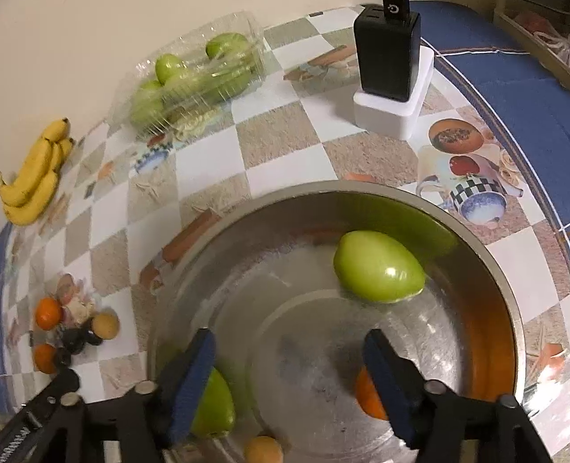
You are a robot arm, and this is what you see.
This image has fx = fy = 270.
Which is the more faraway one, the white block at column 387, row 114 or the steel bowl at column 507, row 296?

The white block is further.

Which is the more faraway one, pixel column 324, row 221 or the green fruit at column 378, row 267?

Pixel column 324, row 221 is further.

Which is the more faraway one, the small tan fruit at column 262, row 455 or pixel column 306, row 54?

Pixel column 306, row 54 is further.

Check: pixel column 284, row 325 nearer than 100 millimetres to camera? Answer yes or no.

no

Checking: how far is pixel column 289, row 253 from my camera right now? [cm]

18.4 centimetres from the camera.

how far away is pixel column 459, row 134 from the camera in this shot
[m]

Around 0.187 metres.

